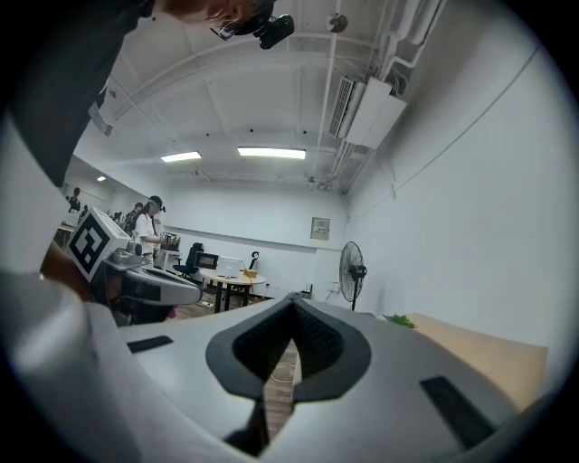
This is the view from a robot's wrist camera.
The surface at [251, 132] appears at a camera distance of 226.2 cm.
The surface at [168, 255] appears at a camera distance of 311.6 cm.
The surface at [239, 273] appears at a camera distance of 170.3 cm.
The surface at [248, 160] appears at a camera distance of 288.9 cm.
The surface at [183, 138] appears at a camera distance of 230.8 cm.
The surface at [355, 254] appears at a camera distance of 164.9 cm.
